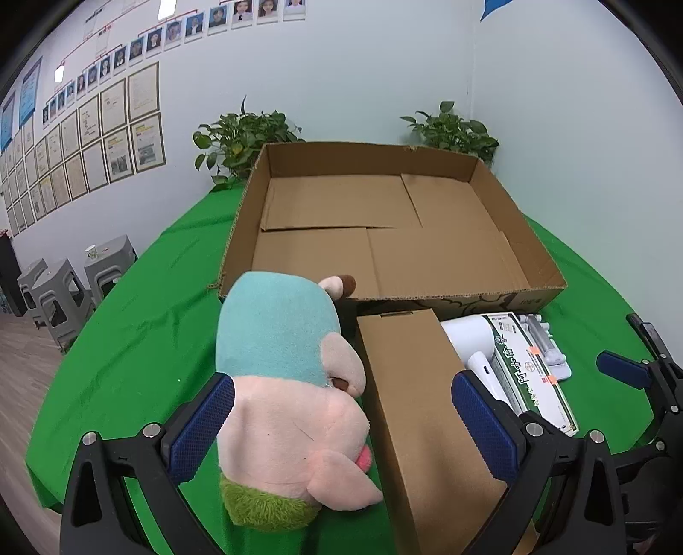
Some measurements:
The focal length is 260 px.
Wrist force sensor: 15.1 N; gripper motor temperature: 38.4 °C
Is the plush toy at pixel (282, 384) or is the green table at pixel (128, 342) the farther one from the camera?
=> the green table
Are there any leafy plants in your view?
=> Yes, there are.
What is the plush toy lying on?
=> The green tablecloth
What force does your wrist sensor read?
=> 15.1 N
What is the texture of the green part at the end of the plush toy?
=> Fuzzy
